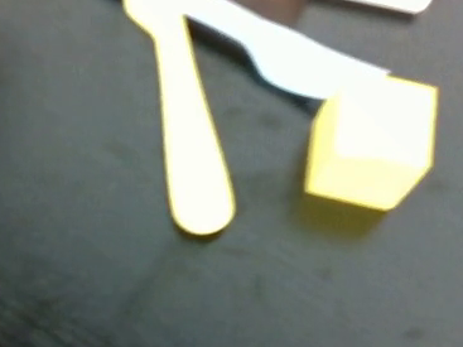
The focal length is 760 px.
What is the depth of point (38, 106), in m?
0.314
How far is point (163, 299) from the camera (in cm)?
29.0
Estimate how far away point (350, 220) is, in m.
0.312
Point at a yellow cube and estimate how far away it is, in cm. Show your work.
Pixel: (372, 140)
Edge pixels: (364, 206), (382, 79)
Span in pixels = √((382 - 364)² + (206 - 79)²) = 128 px
Real span ≈ 5.1 cm
Distance from the camera = focal length · real span / span in pixels = 760 · 5.1 / 128 = 30.3 cm
